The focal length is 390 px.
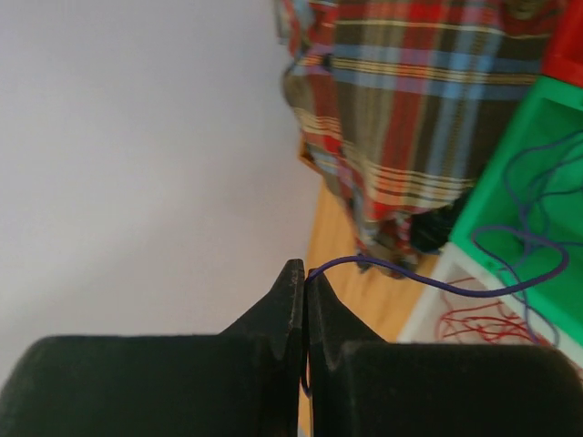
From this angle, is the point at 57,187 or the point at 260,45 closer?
the point at 57,187

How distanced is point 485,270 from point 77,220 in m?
0.38

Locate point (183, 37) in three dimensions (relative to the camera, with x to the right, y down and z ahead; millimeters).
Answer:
(-102, -171, 377)

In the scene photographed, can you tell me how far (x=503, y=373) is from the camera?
0.104 ft

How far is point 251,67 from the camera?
16.68 inches

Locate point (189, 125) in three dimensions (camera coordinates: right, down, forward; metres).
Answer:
(-0.107, -0.098, 0.420)

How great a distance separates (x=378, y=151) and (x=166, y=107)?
0.25 meters

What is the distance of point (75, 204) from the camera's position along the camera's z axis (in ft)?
1.31

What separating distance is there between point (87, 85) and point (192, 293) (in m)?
0.28

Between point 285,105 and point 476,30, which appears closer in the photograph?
point 476,30

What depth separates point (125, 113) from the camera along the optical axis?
0.38 meters

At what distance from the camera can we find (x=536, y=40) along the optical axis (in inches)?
7.65

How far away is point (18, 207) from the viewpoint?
37.7cm

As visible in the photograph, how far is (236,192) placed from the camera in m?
0.49

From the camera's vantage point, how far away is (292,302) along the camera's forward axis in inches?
3.99

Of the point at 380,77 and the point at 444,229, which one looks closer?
the point at 380,77

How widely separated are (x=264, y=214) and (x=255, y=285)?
0.388 ft

